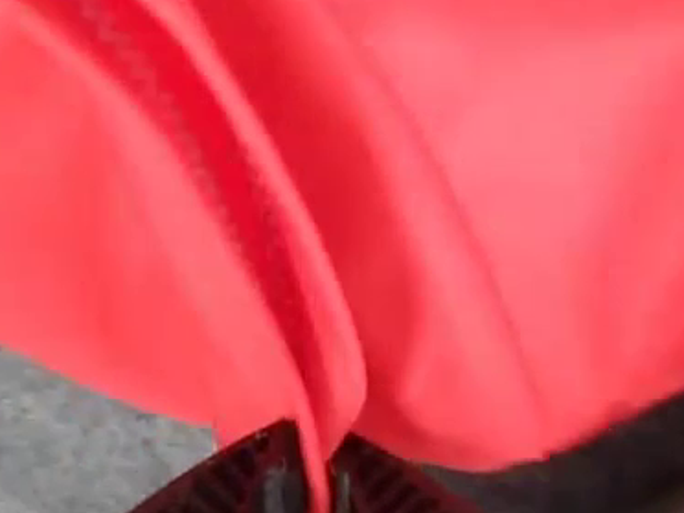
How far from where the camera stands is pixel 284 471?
117 mm

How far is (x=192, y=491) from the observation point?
0.350ft

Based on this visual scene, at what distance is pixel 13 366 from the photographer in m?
0.164

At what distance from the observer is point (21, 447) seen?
0.173 m
